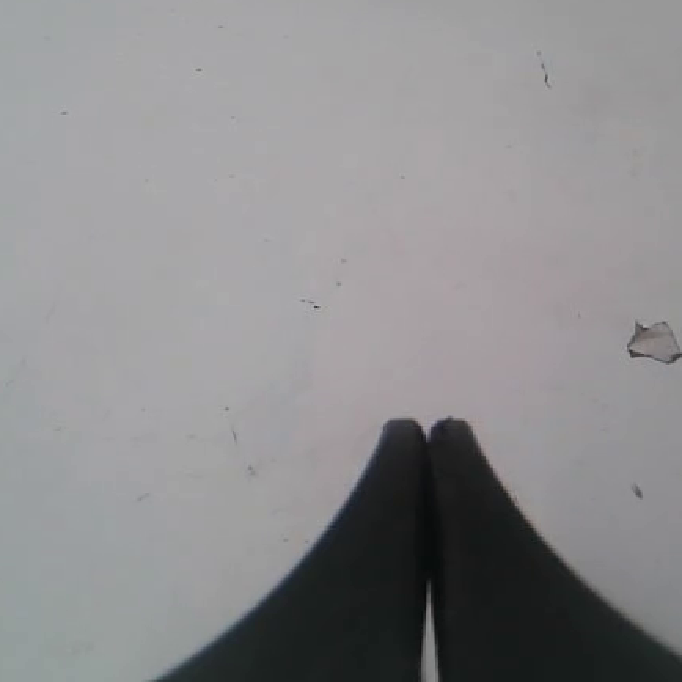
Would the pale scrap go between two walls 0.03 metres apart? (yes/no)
yes
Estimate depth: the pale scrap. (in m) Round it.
0.31 metres
